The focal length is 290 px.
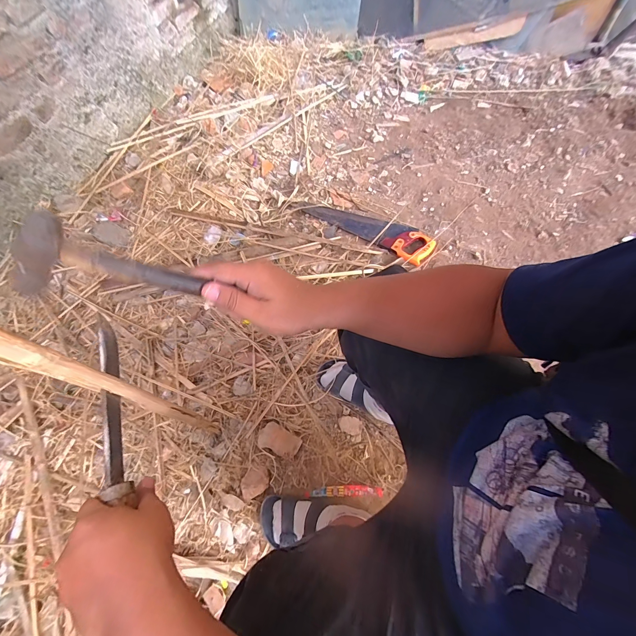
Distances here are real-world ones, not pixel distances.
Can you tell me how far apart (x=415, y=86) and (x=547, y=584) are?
1.780 metres

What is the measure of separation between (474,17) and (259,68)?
3.788ft

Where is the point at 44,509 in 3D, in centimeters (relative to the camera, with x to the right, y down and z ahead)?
(-62.0, 43.4, 65.0)

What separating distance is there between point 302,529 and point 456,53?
2104mm

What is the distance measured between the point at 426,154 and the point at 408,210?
338 mm

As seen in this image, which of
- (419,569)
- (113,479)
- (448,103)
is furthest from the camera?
(448,103)

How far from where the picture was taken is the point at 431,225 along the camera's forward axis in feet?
3.299

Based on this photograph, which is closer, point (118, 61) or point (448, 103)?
point (118, 61)

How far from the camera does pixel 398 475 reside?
27.35 inches

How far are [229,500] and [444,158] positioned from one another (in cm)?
138.2

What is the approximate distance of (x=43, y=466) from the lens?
690mm

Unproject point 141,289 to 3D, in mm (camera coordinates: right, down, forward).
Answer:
(-544, -87, 884)

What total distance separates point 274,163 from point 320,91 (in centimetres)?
54.6

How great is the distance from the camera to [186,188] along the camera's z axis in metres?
1.084

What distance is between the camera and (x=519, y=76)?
1398 mm

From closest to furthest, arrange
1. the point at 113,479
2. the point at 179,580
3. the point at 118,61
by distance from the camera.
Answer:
the point at 179,580, the point at 113,479, the point at 118,61

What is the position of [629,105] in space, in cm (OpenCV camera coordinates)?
(137.4, -93.7, 126.6)

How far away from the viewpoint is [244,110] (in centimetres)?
129.9

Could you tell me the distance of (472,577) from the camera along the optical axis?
0.864 ft

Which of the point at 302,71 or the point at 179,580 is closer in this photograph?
the point at 179,580

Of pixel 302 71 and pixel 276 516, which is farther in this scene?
pixel 302 71

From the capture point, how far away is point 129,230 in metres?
0.996

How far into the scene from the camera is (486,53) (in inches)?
57.06
